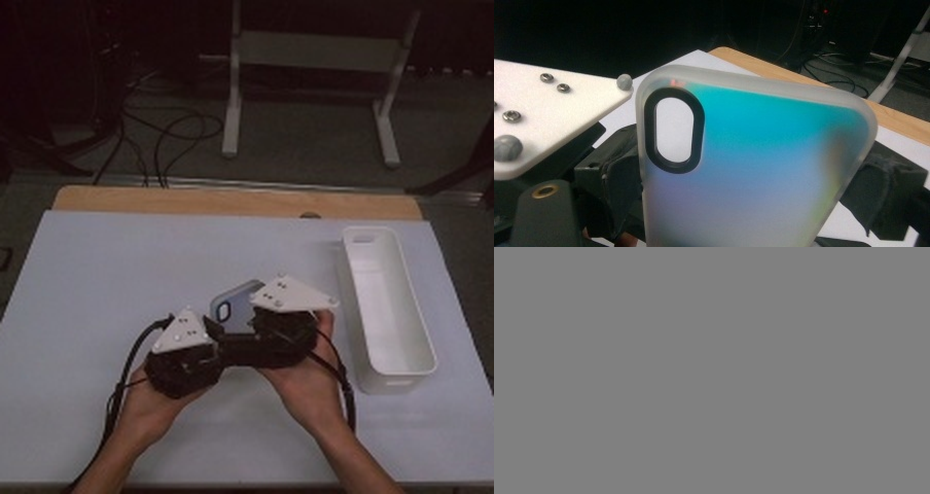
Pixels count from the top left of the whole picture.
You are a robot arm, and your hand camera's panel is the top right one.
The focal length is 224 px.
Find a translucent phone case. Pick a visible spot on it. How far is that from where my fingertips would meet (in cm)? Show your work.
Where the fingertips would meet: at (728, 136), depth ≈ 11.2 cm
Translucent phone case: at (761, 155), depth ≈ 6.8 cm
Ahead = object depth − fingertip depth = 6.8 − 11.2 = -4.4 cm
Right of the fingertips ≈ 0.7 cm
Down from the fingertips ≈ 0.3 cm
Distance = √(ahead² + right² + down²) = √((-4.4)² + 0.7² + 0.3²) = 4.5 cm
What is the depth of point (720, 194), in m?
0.077
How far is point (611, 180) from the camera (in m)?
0.065
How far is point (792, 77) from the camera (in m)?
0.516
